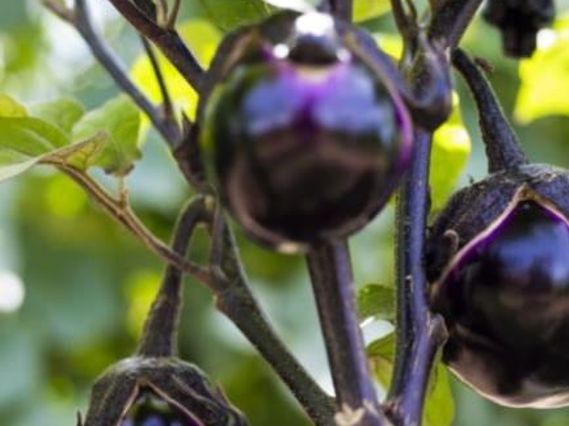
### between pixel x=559, y=382 and pixel x=213, y=148 which is further from camera
Pixel x=559, y=382 is more distant.

### Compute the depth of the round purple eggplant at x=303, y=136 in camera coordinates.
It's about 25.4 in away.

### Pixel x=119, y=400 — depth?
Pixel x=119, y=400 sits about 33.9 in away.

### Say the depth of pixel x=227, y=258.
That's 34.5 in.

### How far are the round purple eggplant at x=303, y=136 and pixel x=119, y=400 from each other?
Roughly 10.0 in.

### Kindly provide the distance between pixel x=227, y=258 and pixel x=213, y=148.
8.5 in

